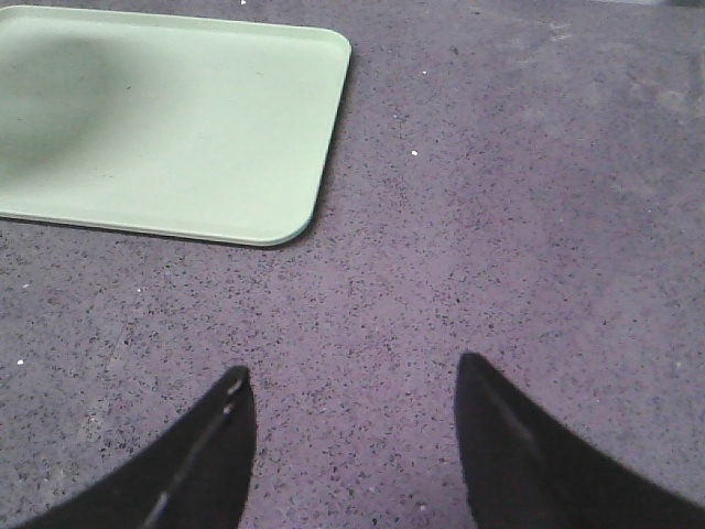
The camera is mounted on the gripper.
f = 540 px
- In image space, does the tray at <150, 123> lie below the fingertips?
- No.
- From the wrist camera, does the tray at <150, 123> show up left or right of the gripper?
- The side of the gripper that the tray at <150, 123> is on is the left.
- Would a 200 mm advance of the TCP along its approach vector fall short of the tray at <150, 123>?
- yes
